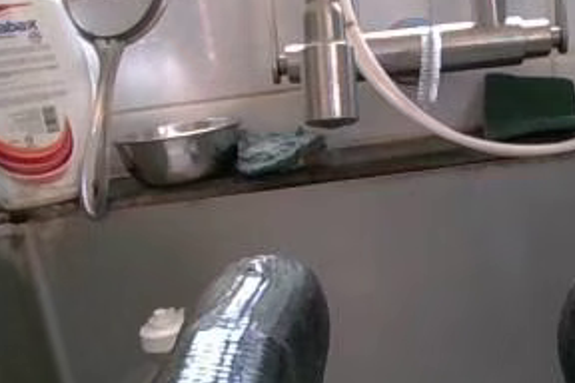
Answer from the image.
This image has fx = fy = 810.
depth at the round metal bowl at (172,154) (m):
0.504
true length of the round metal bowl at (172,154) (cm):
7.0
